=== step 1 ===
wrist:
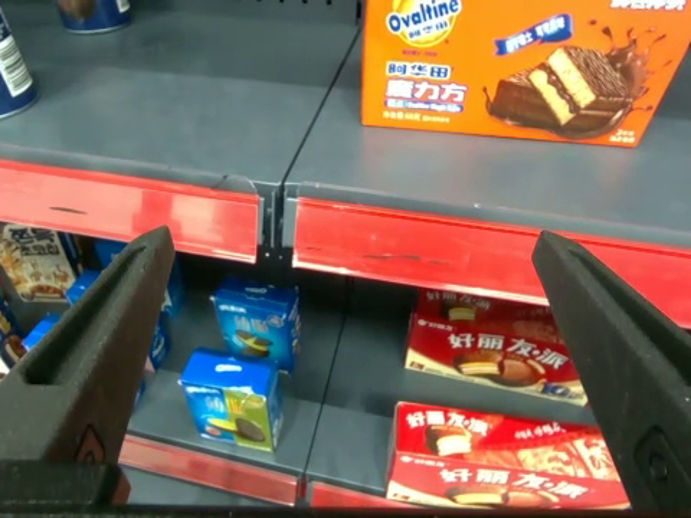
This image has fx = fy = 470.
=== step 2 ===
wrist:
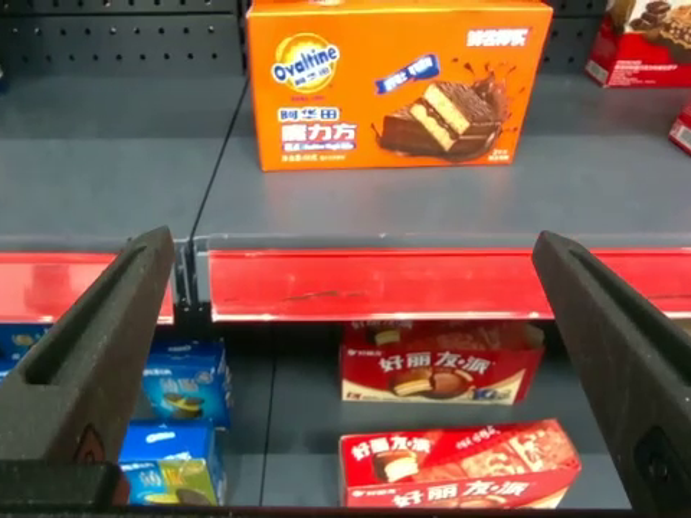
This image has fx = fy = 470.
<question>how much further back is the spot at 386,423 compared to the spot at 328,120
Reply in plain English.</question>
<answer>It's 35.9 cm deeper.</answer>
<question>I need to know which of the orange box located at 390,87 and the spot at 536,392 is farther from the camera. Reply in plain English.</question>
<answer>It's the spot at 536,392.</answer>
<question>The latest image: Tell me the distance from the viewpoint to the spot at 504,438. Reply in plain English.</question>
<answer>Approximately 51.6 cm.</answer>
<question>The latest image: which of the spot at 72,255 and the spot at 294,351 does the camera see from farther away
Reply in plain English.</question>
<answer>The spot at 294,351 sits farther back.</answer>
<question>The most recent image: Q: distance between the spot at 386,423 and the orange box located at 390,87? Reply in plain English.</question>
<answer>Roughly 50.7 cm in a straight line.</answer>
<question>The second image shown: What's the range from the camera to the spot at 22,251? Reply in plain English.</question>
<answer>Approximately 26.2 cm.</answer>
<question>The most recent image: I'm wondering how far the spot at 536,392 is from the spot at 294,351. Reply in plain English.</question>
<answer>Looks like 37.5 cm.</answer>
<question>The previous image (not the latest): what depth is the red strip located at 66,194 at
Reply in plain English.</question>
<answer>28.9 cm, roughly.</answer>
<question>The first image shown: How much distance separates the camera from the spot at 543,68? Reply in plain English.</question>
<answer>It's about 29.3 cm away.</answer>
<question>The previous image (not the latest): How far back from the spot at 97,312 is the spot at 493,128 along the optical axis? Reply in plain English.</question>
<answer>Roughly 23.4 cm.</answer>
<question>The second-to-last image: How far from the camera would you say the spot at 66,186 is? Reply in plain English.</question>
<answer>28.5 cm, roughly.</answer>
